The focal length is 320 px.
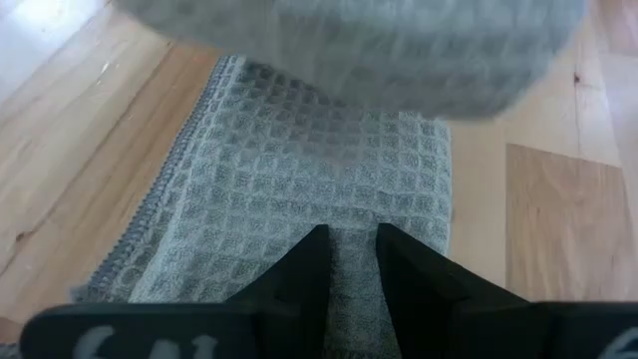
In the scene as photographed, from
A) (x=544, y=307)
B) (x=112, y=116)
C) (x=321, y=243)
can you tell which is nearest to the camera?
(x=544, y=307)

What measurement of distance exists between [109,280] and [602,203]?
0.178 meters

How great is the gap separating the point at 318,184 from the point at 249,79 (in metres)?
0.060

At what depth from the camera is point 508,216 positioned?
0.390ft

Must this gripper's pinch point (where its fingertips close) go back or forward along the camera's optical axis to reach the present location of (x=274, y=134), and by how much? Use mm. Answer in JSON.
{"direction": "forward", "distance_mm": 21}

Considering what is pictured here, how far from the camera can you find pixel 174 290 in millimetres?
102

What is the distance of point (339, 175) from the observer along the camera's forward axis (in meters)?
0.122

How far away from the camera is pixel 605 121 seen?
0.461 feet

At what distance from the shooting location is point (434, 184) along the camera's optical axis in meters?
0.119

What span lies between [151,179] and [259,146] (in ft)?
0.144

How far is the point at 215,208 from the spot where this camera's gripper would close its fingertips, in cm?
5.0

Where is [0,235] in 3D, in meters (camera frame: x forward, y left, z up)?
(0.113, 0.114, -0.019)

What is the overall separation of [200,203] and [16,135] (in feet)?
0.297

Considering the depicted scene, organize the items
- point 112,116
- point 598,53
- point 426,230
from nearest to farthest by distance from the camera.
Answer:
point 426,230, point 112,116, point 598,53

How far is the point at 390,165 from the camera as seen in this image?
0.123 m

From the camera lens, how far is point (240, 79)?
14.2cm

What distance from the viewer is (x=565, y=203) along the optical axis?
0.399 ft

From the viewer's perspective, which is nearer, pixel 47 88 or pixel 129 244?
pixel 129 244

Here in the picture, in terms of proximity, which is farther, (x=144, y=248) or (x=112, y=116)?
(x=112, y=116)

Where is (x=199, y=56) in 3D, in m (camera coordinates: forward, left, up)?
(0.157, 0.060, 0.062)

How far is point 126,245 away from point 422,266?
3.82 inches

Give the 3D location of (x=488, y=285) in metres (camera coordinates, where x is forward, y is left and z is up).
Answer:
(0.064, -0.033, -0.020)

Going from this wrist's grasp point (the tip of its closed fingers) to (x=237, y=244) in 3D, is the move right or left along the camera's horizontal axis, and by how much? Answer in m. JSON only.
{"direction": "left", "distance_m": 0.039}

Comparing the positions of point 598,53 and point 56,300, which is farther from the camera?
point 598,53

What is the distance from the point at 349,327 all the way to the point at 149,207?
82 mm

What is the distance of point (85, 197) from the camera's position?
0.396 ft

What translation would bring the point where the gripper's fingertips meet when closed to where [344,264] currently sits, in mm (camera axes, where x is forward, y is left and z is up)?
(-4, 3, -8)
